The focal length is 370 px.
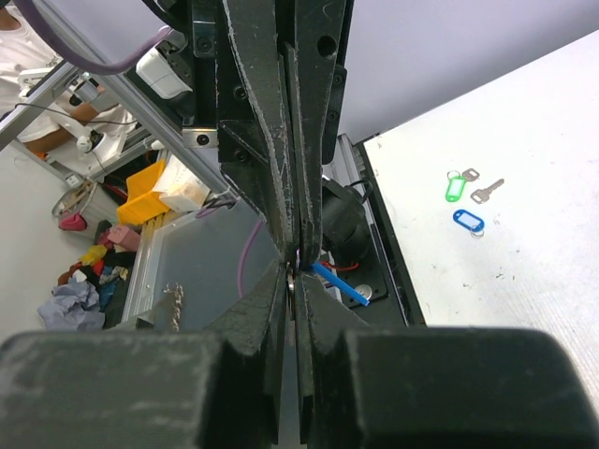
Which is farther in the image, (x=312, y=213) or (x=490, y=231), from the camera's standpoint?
(x=490, y=231)

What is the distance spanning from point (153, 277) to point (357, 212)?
0.550 meters

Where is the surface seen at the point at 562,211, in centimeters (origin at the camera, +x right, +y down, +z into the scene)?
(34.9, -1.5, 48.1)

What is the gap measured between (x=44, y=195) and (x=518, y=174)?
9.451 feet

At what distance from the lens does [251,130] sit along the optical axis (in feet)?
0.552

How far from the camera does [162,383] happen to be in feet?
0.100

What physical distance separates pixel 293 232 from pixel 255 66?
0.062 metres

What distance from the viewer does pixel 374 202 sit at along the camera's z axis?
0.653 meters

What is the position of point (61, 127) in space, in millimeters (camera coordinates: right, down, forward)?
(-801, -324, 1236)

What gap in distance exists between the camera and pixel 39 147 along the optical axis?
1.244 meters

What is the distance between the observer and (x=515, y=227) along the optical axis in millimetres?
500

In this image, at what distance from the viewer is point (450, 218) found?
0.557 m

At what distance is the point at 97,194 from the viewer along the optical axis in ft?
8.367

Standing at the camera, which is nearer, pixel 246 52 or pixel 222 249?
pixel 246 52

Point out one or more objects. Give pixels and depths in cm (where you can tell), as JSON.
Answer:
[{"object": "blue tag", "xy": [466, 222], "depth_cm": 54.0}, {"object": "keyring", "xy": [292, 282]}, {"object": "bright blue key cap", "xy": [339, 286]}, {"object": "ring", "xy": [454, 175]}, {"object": "loose silver key", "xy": [488, 191], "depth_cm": 55.1}]

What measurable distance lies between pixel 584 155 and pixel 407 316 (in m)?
0.334

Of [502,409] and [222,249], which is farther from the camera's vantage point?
[222,249]

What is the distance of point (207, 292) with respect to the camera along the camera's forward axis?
72.6 cm
